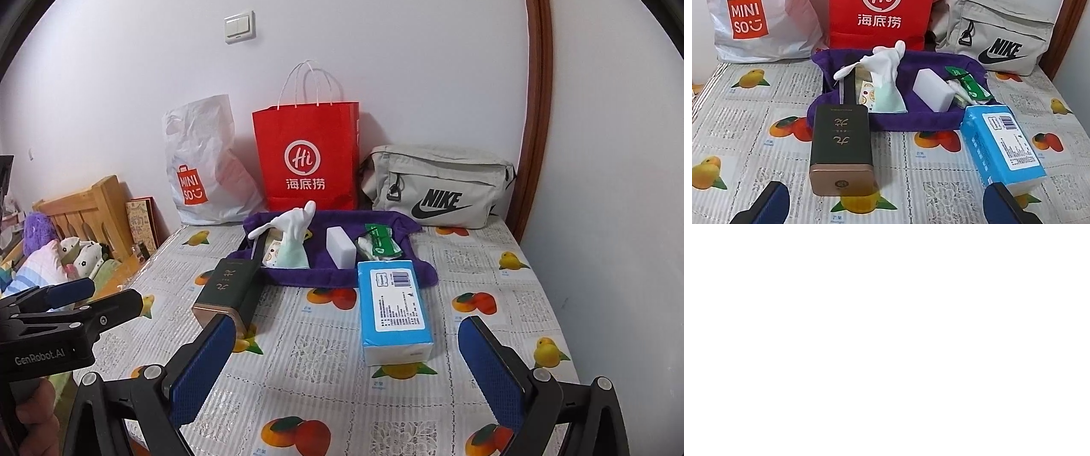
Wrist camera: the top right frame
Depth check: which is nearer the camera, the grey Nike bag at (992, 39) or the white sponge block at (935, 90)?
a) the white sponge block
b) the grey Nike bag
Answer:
a)
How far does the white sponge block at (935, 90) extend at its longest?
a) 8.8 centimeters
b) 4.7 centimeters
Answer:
a)
